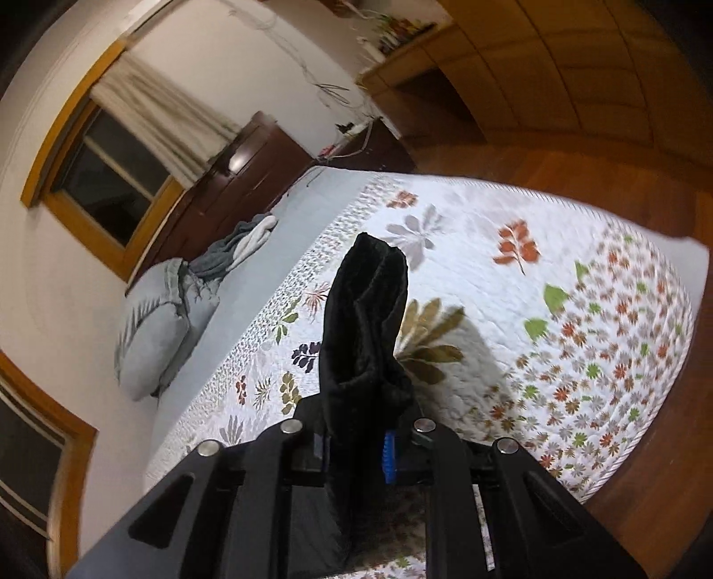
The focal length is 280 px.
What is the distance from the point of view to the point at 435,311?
33.2cm

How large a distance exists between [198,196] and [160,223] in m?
0.413

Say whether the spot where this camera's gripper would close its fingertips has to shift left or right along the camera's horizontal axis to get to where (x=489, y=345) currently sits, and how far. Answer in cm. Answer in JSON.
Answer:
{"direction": "right", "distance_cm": 13.8}

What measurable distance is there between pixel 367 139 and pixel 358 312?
6.147 feet

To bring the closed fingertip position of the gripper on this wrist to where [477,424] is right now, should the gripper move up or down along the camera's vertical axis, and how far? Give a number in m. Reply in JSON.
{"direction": "down", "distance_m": 0.077}

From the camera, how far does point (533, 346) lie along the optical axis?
22.5 centimetres

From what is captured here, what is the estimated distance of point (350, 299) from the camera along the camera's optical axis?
0.113 meters

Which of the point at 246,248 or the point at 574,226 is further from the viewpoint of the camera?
the point at 246,248

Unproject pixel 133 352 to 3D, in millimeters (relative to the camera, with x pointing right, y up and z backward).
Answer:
(-1208, -262, -1112)

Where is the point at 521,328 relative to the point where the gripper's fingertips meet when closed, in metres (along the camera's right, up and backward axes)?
(0.168, 0.011, -0.114)

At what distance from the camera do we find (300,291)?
0.675 m

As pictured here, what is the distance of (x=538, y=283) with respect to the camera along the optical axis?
25.3cm

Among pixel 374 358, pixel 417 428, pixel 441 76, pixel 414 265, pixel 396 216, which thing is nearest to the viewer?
pixel 417 428

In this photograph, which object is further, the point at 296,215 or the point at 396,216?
the point at 296,215

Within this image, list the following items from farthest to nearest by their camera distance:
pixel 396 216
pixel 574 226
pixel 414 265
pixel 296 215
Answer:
pixel 296 215
pixel 396 216
pixel 414 265
pixel 574 226

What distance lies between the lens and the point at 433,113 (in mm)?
1632

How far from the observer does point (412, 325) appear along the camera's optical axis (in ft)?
1.133

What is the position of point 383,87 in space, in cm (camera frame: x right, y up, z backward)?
(20.7, 160.0, -155.7)

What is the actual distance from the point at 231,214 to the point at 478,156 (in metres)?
1.695

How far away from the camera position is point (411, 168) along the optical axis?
1.802 metres

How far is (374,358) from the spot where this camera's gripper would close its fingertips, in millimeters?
36

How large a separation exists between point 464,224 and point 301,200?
110.0 centimetres

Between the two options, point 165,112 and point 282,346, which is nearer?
point 282,346

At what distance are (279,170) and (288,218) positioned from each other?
748mm

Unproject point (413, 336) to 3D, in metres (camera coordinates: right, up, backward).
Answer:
(0.072, -0.041, -0.334)

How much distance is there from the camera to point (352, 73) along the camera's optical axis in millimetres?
1652

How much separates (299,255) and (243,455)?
81.5 centimetres
